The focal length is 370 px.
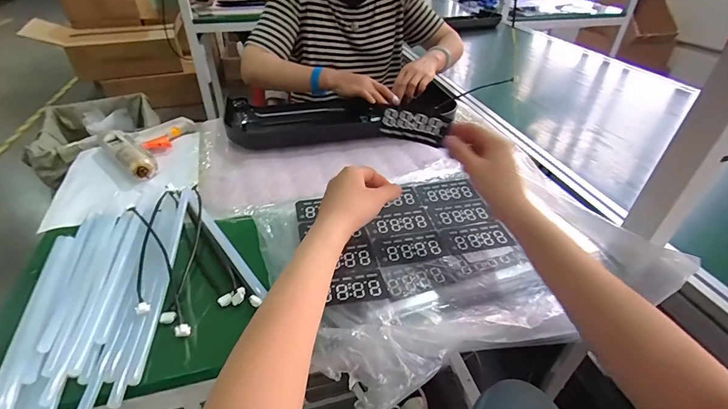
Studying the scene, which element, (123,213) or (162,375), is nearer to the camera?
(162,375)

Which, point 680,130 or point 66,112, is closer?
point 680,130

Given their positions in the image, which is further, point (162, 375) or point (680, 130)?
point (680, 130)

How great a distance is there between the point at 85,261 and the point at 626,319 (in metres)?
0.606

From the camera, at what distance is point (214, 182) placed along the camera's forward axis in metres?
0.602

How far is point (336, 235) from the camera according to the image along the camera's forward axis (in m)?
0.356

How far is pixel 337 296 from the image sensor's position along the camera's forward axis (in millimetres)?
418

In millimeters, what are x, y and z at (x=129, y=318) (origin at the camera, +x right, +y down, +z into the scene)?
(-257, 125, 403)

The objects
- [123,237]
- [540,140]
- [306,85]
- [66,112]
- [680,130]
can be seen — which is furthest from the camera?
[66,112]

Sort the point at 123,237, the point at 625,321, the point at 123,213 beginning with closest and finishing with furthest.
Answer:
1. the point at 625,321
2. the point at 123,237
3. the point at 123,213

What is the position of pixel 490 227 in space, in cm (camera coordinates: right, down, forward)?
(17.9, 3.2, 52.5)

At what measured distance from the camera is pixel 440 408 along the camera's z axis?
3.586 feet

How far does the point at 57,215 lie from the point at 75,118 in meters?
1.404

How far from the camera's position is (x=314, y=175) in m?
0.622

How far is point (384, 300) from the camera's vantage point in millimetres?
419

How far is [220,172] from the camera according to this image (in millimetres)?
623

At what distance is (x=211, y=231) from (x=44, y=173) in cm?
121.2

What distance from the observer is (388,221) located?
532 mm

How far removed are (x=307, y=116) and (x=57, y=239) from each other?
1.630 ft

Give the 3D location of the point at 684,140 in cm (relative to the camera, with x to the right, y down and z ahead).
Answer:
(36.2, -7.3, 42.0)

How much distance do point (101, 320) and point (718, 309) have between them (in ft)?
2.314

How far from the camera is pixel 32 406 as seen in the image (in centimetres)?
32.6

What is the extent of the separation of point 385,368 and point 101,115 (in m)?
1.843
